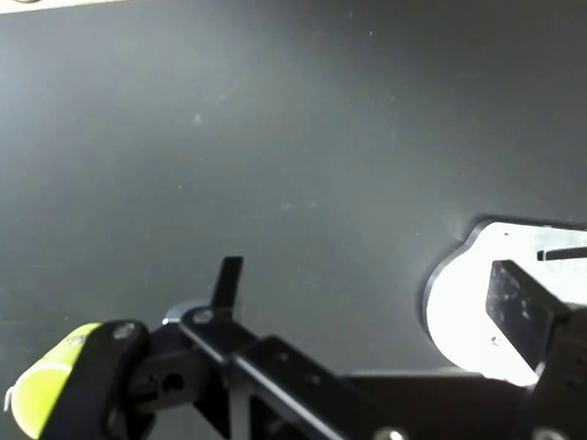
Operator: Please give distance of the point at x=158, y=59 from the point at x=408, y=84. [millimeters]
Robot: approx. 252 millimeters
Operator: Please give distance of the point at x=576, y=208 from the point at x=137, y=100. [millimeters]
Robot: approx. 473 millimeters
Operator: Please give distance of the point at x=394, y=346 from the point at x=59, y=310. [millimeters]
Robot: approx. 379 millimeters
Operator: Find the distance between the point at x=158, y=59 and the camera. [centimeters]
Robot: approx. 44.5 centimeters
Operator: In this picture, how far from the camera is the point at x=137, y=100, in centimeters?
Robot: approx. 45.1 centimeters
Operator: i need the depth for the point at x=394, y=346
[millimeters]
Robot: approx. 515 millimeters
